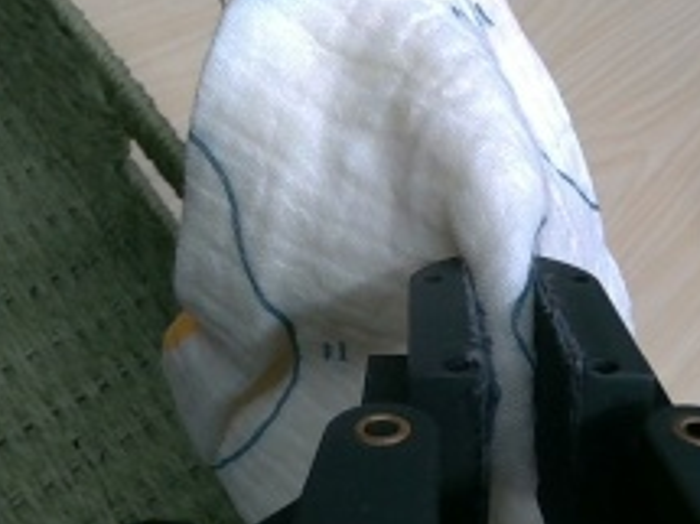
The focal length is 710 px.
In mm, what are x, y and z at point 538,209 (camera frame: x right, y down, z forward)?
(29, -8, 106)

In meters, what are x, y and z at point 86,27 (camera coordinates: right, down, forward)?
(-0.077, -0.069, 0.221)

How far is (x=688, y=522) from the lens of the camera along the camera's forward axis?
0.057 meters

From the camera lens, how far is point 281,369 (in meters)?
0.136

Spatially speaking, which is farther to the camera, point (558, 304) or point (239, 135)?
point (239, 135)

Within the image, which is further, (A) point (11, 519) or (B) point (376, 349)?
(A) point (11, 519)

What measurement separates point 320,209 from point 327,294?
0.015m

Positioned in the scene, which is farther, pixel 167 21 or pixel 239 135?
pixel 167 21

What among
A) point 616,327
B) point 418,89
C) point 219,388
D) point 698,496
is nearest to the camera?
point 698,496

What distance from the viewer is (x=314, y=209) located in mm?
126

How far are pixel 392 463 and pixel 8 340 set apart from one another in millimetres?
259

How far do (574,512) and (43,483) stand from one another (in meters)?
0.235

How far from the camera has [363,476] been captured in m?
0.064

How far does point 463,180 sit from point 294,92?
0.124 ft

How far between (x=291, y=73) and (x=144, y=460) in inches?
7.67

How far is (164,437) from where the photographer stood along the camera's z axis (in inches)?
11.03

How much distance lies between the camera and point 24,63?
293 millimetres

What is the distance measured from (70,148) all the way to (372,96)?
21.8 centimetres

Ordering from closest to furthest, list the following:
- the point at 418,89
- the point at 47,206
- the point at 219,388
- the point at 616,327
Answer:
the point at 616,327
the point at 418,89
the point at 219,388
the point at 47,206

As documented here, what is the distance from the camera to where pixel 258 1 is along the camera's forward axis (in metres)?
0.131

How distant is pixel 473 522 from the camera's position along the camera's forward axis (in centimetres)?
7.9

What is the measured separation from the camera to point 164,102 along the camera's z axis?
14.31 inches

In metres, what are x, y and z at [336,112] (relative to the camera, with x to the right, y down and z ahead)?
(-0.002, -0.026, 0.124)
